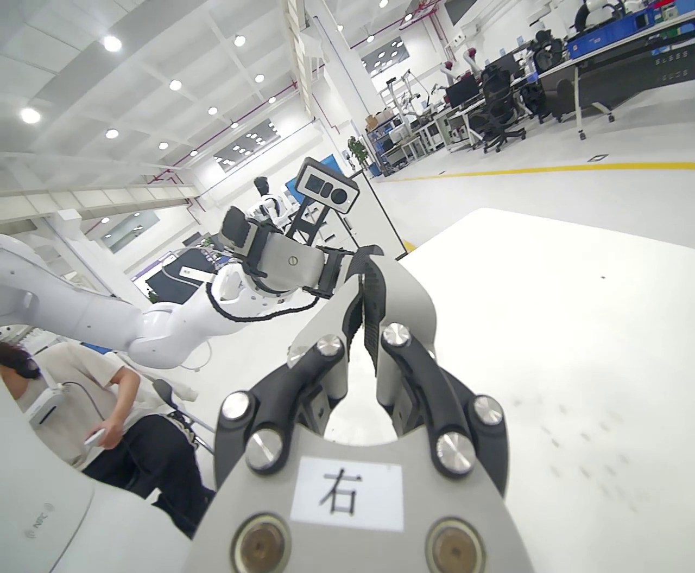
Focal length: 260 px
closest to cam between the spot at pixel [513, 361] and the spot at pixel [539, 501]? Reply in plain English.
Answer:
The spot at pixel [539, 501] is nearer.
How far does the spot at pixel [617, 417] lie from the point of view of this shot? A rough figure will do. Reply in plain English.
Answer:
21 cm or so.
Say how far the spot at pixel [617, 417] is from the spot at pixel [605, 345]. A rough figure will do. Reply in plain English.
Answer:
8 cm or so.
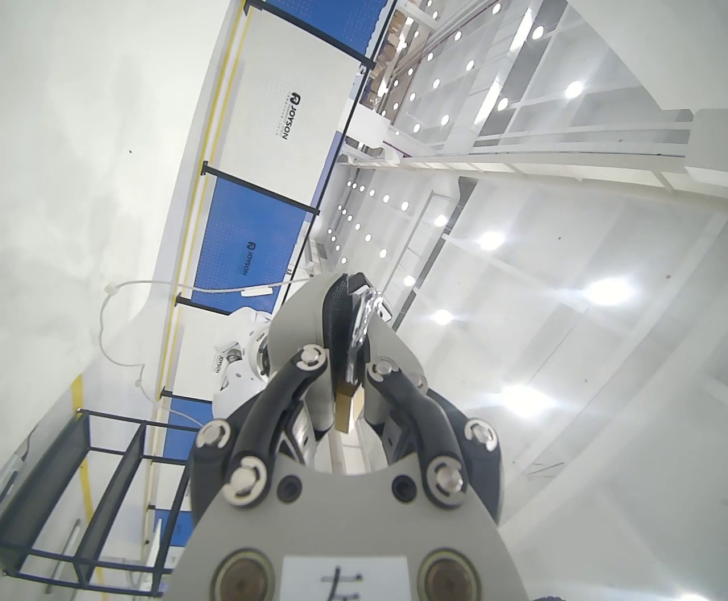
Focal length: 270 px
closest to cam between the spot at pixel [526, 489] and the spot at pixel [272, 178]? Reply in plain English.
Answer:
The spot at pixel [272, 178] is nearer.
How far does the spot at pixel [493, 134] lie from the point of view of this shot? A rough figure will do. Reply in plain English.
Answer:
684 cm or so.
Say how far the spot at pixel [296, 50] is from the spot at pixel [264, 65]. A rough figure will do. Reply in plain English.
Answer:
28 cm or so.
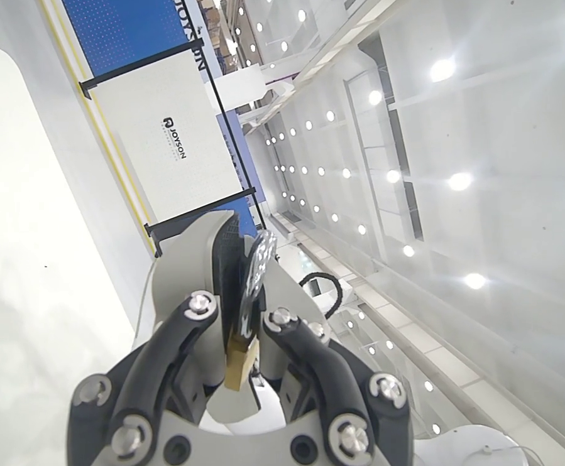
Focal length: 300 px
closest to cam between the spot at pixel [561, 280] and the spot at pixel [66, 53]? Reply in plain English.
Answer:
The spot at pixel [66, 53] is nearer.
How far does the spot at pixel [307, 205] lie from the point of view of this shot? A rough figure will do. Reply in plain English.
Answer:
1044 cm or so.
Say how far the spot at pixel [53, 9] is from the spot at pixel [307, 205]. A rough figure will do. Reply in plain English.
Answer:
878 cm or so.
